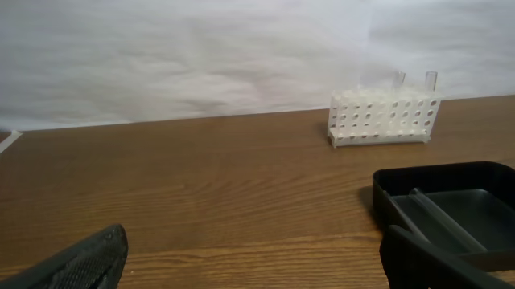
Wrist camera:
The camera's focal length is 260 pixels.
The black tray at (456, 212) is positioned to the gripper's right.
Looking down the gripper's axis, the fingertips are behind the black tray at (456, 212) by 0.19 meters.
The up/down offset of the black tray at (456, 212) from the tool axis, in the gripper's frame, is 0.15 meters down.
